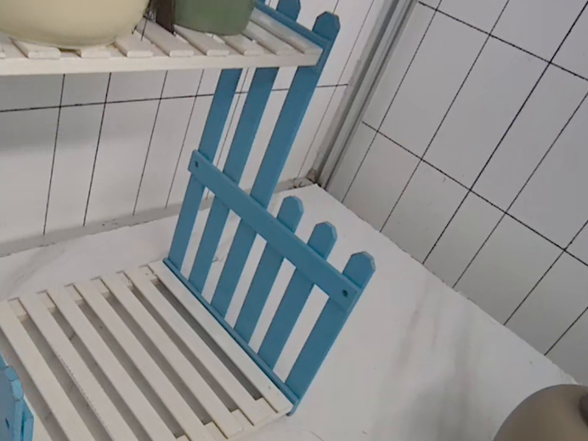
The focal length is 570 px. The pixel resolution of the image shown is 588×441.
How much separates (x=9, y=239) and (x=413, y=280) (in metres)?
0.527

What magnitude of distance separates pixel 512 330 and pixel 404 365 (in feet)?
0.913

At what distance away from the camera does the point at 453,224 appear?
0.920 metres

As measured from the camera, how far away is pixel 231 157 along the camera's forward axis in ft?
1.726

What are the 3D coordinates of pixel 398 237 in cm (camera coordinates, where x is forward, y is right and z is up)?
(97.1, 14.5, -3.1)

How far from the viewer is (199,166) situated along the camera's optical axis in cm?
55.1

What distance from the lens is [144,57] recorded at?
33.3 centimetres

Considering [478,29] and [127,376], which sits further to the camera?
[478,29]

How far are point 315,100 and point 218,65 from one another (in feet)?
1.751

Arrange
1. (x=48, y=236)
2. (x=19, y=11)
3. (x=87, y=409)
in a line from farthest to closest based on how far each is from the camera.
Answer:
(x=48, y=236) → (x=87, y=409) → (x=19, y=11)

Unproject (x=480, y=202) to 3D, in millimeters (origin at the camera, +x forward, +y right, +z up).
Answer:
(896, 231, 15)

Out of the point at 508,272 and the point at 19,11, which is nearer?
the point at 19,11

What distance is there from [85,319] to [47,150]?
18.7cm

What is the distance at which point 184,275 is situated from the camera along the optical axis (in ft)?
2.091

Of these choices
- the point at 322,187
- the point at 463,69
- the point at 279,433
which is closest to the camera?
the point at 279,433

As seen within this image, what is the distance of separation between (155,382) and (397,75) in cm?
60.2

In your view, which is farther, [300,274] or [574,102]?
[574,102]

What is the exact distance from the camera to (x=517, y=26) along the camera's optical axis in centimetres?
84.0

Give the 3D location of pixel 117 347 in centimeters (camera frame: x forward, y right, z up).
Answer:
(50.2, -15.9, -11.0)

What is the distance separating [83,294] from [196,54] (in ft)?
0.856

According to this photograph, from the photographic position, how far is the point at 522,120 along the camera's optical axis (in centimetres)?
85.3

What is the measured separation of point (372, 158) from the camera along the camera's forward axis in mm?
967

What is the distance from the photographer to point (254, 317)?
54.7 centimetres
